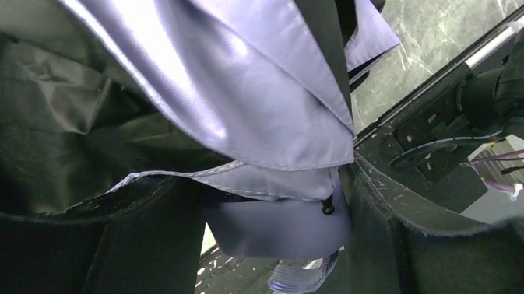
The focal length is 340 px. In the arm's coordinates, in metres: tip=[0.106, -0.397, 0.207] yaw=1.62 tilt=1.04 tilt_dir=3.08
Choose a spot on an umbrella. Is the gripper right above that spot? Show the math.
Umbrella: pixel (274, 229)
Where the gripper would land: (278, 149)
Offset right in the picture ≈ -0.005 m
Offset up in the picture ≈ -0.028 m
Picture right, in the arm's axes = (cos(yaw), sin(yaw)) = (cos(1.62), sin(1.62)) = (-0.049, 0.999)
Picture up, in the arm's axes = (-sin(yaw), cos(yaw)) = (-0.999, -0.049)
Move = offset right · picture right + offset up · picture up = -0.005 · (-0.049, 0.999) + (-0.028) · (-0.999, -0.049) = (0.028, -0.004) m
Target = tip + move = (0.106, -0.397) + (0.028, -0.004) = (0.134, -0.401) m
Length of the move = √(0.028² + (-0.004)²) = 0.028 m
Lined up (within 0.02 m)? 0.028 ≥ 0.02, so no
